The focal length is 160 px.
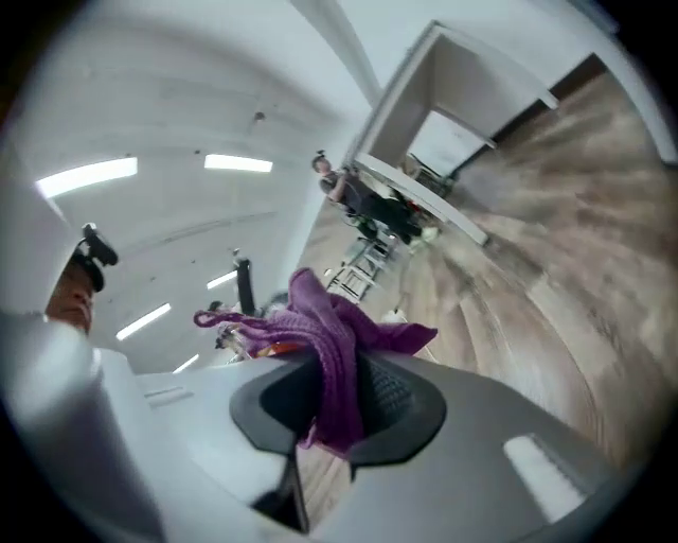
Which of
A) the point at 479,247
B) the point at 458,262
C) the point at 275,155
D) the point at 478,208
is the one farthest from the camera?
the point at 275,155

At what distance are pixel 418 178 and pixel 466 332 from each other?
4.578m

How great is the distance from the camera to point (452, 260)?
791 millimetres

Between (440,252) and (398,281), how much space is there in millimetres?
571

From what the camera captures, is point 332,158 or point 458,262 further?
point 332,158

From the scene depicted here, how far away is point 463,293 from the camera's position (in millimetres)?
536

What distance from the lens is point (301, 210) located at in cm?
403.0

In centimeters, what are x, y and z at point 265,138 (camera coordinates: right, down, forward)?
(-143.3, -242.0, 233.1)

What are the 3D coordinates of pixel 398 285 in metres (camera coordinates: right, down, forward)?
(0.521, 0.161, 1.429)

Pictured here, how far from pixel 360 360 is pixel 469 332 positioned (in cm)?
48.9

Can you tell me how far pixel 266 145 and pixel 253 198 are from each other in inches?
56.53

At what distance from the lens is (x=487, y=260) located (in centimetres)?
50.1

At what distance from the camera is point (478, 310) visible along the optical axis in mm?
409

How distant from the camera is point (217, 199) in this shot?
8.811 feet

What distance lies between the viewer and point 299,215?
413.0 cm

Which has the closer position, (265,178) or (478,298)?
(478,298)

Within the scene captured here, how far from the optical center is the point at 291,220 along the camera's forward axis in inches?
168.71
